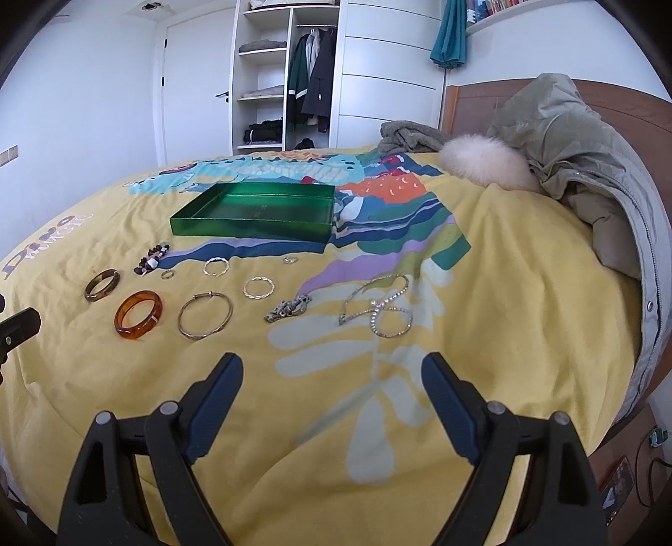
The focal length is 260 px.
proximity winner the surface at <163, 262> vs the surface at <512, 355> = the surface at <512, 355>
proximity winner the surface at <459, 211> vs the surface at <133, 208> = the surface at <459, 211>
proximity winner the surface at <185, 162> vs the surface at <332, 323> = the surface at <332, 323>
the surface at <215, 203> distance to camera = 21.5 inches
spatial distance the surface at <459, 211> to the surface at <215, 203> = 20.4 inches
